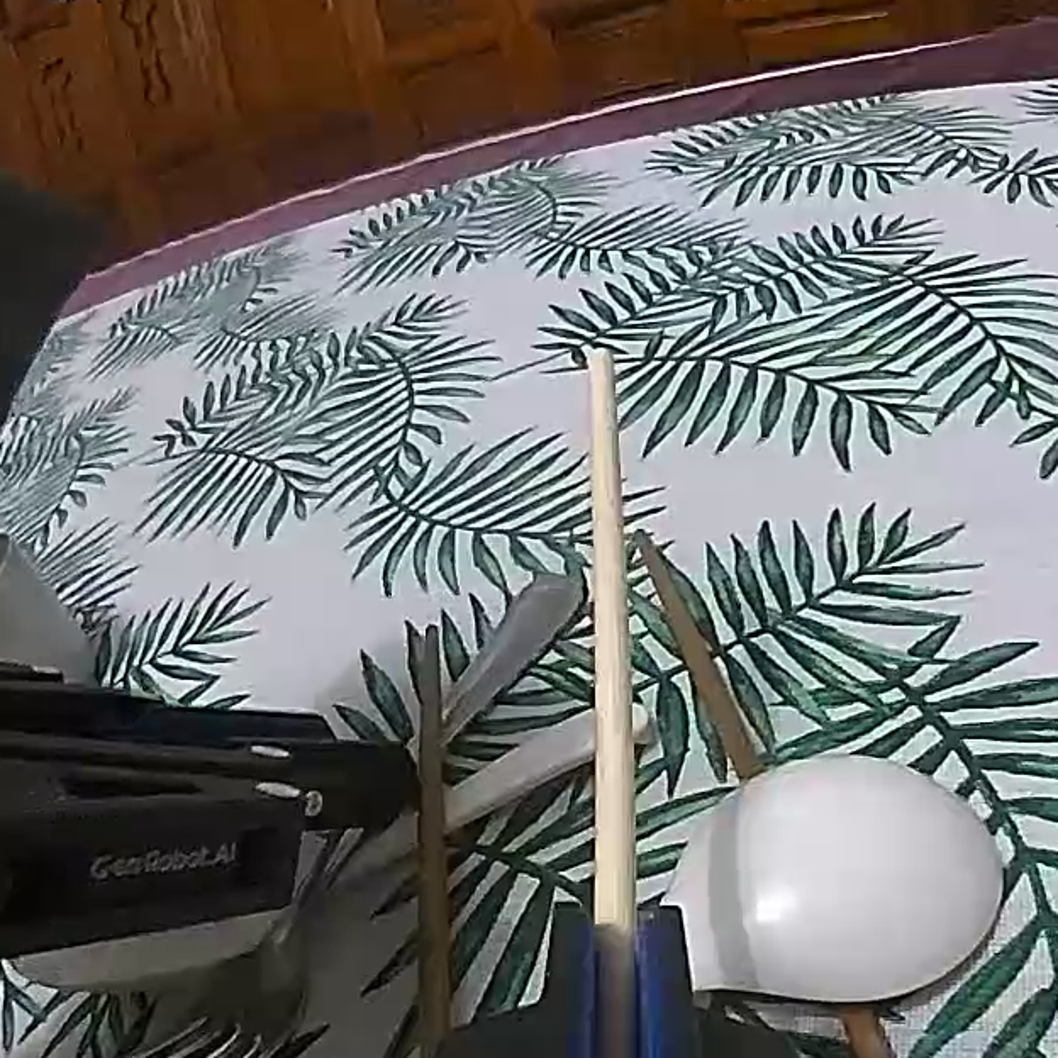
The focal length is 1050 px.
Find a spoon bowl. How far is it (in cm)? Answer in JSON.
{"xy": [843, 882], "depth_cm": 16.8}
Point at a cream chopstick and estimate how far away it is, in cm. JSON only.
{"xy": [614, 696], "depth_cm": 15.0}
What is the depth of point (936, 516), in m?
0.25
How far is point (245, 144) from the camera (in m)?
1.31
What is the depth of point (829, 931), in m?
0.16
